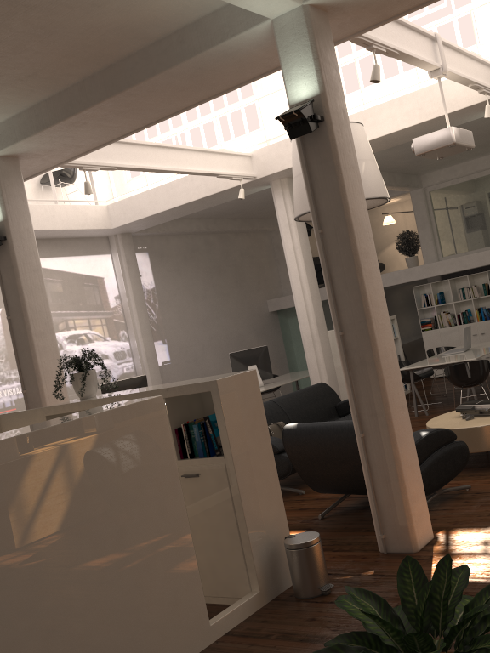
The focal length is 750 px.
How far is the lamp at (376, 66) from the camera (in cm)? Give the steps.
Opposite edges: (374, 51), (374, 84)
Actual size ~ 35.6 cm
Size in the image = 84 - 51 = 33 px
Depth = focal length * actual size / size in the image = 750 * 35.6 / 33 = 809.1 cm
